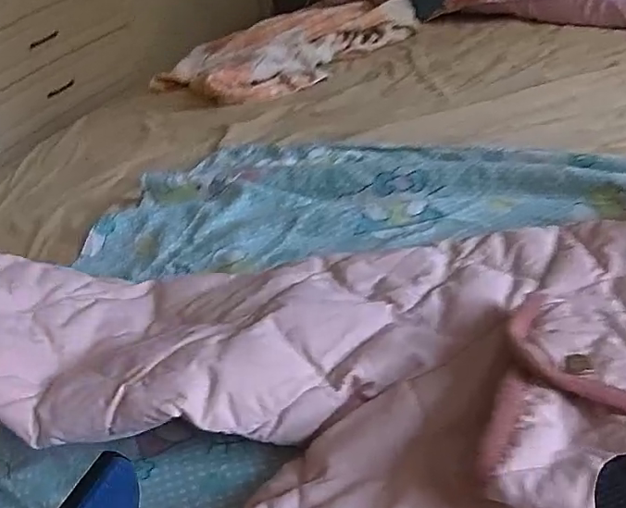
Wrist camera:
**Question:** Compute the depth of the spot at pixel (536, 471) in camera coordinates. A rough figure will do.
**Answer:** Approximately 0.21 m

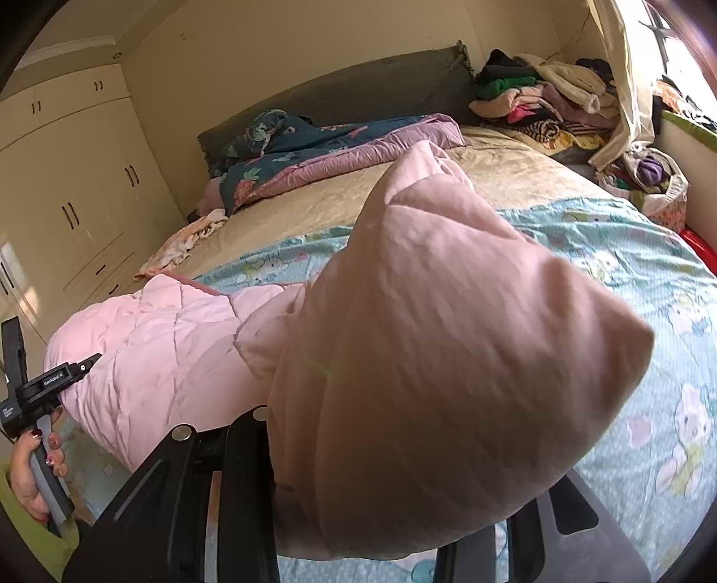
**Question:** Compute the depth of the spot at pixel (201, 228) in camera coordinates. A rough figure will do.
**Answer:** Approximately 1.10 m

